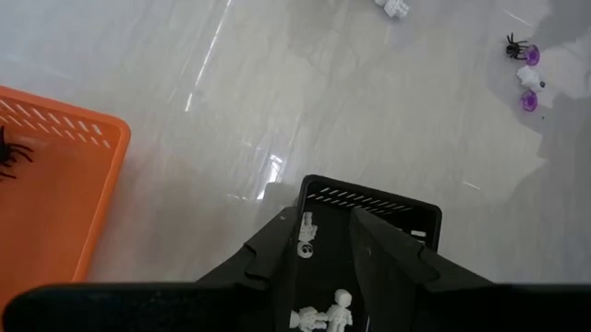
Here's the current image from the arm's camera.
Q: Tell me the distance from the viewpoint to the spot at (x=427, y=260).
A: 6.7 centimeters
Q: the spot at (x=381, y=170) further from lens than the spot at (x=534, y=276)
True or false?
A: False
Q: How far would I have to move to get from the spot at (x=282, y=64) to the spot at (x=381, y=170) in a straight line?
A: 12.7 centimeters
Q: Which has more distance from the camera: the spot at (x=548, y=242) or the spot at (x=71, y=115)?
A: The spot at (x=548, y=242)
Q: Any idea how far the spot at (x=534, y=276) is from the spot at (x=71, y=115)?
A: 43.1 centimeters
